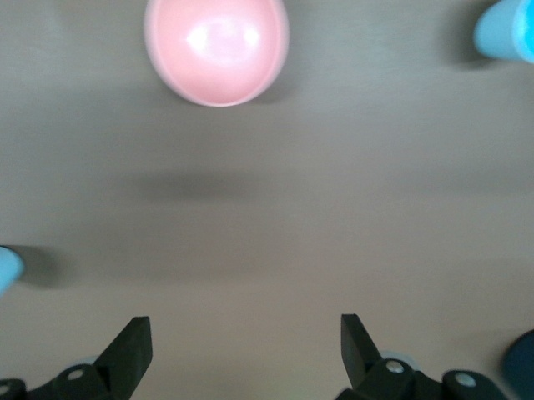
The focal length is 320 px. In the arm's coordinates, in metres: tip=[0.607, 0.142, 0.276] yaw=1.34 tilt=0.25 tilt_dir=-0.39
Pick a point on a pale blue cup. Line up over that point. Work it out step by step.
Pale blue cup: pixel (505, 28)
Where the gripper would land: (266, 171)
Offset right in the picture ≈ 0.240 m
Offset up in the picture ≈ 0.158 m
Picture right, in the arm's axes = (cos(yaw), sin(yaw)) = (cos(1.34), sin(1.34)) = (0.229, 0.973)
Picture up, in the arm's axes = (-sin(yaw), cos(yaw)) = (-0.973, 0.229)
Move = offset right × picture right + offset up × picture up = 0.240 × (0.229, 0.973) + 0.158 × (-0.973, 0.229) = (-0.099, 0.270) m
Goal = tip + move = (0.607, 0.142) + (-0.099, 0.270) = (0.508, 0.412) m
Length of the move = √((-0.099)² + 0.270²) = 0.288 m
Already lined up (within 0.02 m)? 0.288 ≥ 0.02, so no
